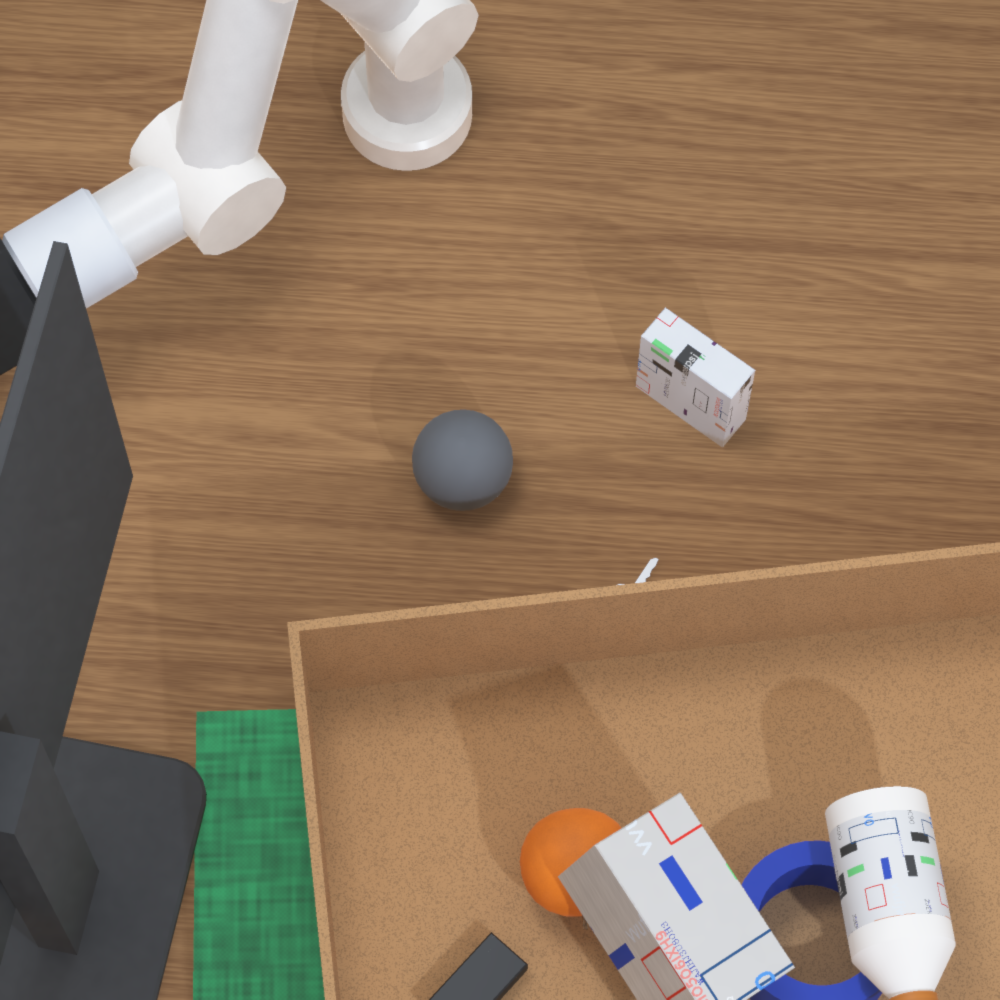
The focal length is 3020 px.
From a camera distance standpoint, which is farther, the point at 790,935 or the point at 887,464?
the point at 887,464

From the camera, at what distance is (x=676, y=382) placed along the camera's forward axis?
199.4 centimetres

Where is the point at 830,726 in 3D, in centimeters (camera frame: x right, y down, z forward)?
(21.3, 14.6, 195.0)

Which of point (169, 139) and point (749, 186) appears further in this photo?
point (749, 186)

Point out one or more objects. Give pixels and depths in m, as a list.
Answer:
- box (674, 911): 1.770 m

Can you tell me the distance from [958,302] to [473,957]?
0.569 m

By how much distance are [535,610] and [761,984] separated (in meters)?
0.271

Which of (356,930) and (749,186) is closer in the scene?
(356,930)

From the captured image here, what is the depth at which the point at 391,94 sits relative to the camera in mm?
2049

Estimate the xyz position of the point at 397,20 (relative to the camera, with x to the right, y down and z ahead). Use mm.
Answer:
(-66, -309, 1944)

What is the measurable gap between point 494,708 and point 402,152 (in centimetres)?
40.0

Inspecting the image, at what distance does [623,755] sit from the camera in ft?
6.373

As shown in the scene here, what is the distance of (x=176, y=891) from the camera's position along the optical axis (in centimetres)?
190.0

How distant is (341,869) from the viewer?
1.913 metres

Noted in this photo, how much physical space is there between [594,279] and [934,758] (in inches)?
16.00

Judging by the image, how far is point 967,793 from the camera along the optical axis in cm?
193.4

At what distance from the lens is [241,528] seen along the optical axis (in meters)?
2.006

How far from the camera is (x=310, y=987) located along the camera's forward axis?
1887 millimetres
